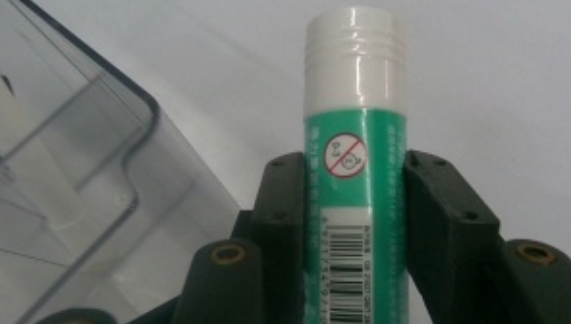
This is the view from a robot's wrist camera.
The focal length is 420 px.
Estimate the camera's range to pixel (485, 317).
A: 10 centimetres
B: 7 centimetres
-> B
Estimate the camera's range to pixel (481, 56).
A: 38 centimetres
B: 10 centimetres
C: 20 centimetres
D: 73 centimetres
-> C
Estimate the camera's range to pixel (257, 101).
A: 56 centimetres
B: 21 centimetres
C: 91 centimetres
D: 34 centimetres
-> B
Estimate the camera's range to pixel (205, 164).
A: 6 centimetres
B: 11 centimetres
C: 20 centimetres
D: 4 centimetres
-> C
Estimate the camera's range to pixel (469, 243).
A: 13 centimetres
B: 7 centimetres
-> B
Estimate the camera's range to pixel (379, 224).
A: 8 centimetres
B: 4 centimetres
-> A
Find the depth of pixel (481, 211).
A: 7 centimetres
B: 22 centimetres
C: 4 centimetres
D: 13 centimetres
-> A
